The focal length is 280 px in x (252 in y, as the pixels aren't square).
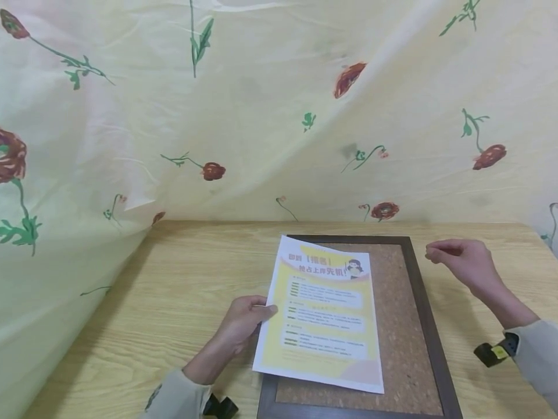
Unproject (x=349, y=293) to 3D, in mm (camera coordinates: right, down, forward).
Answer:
(143, 190, 550)

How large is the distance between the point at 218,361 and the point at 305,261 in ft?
0.863

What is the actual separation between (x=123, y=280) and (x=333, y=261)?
0.496 metres

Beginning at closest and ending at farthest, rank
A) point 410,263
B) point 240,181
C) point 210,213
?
point 410,263 < point 240,181 < point 210,213

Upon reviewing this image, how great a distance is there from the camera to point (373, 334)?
48.5 centimetres

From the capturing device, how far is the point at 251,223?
0.777 metres

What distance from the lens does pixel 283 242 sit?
2.022 feet

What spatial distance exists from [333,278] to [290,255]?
0.106 meters

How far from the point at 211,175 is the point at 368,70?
1.370ft

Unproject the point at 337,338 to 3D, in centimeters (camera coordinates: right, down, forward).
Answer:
(10.1, 25.0, 47.4)

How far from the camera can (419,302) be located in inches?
20.24

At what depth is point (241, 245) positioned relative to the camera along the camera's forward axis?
2.374 ft

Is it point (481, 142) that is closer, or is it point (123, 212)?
point (481, 142)

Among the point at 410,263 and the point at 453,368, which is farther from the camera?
the point at 410,263

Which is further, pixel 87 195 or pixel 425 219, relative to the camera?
pixel 425 219

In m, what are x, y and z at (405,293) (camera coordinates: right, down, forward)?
(0.255, 0.189, 0.539)

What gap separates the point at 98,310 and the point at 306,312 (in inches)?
17.59

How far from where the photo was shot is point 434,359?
441 millimetres

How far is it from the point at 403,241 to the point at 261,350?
1.346ft

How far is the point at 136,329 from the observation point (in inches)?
22.67

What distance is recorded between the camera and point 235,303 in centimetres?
47.9

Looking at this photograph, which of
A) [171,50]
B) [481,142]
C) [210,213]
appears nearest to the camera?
[171,50]

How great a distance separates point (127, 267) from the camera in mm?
716
